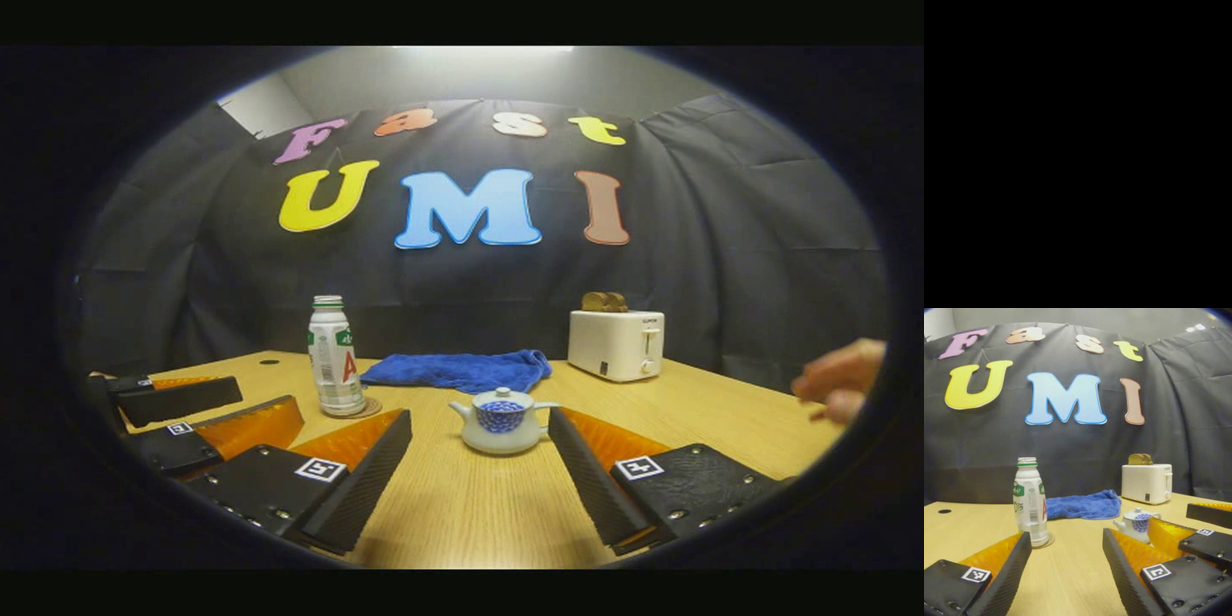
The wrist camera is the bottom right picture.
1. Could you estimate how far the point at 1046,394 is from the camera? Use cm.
It's roughly 70.6 cm from the lens.
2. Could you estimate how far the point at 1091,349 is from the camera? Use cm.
It's roughly 81.8 cm from the lens.
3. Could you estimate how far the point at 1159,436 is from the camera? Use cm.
It's roughly 88.6 cm from the lens.
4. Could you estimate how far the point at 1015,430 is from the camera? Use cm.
It's roughly 65.8 cm from the lens.
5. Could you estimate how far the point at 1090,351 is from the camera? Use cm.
It's roughly 81.4 cm from the lens.
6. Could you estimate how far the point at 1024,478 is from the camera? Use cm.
It's roughly 28.9 cm from the lens.
